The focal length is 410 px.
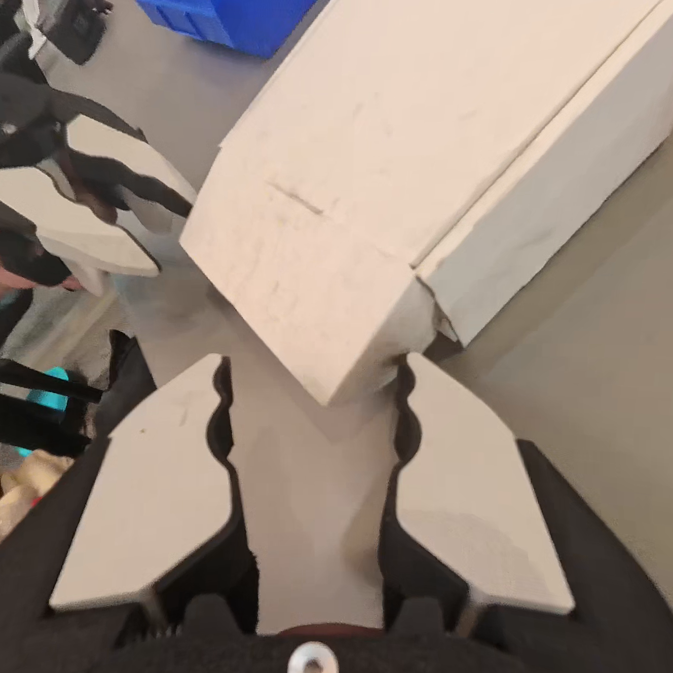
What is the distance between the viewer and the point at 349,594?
14.5cm

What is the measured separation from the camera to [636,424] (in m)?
0.129

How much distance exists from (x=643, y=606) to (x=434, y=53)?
0.168 metres

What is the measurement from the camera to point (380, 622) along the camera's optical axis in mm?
136

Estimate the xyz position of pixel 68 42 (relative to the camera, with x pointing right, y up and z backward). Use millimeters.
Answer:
(-420, 446, -683)

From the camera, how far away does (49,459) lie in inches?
14.00

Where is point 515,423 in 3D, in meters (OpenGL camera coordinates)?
(0.063, -0.033, -0.146)

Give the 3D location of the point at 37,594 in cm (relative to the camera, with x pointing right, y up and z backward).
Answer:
(-4.4, -3.9, -5.4)

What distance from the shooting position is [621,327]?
0.144 metres

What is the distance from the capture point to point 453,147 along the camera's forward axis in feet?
0.446

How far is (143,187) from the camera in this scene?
23.6 cm

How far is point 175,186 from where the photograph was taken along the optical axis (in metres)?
0.229

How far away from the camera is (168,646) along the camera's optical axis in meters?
0.045
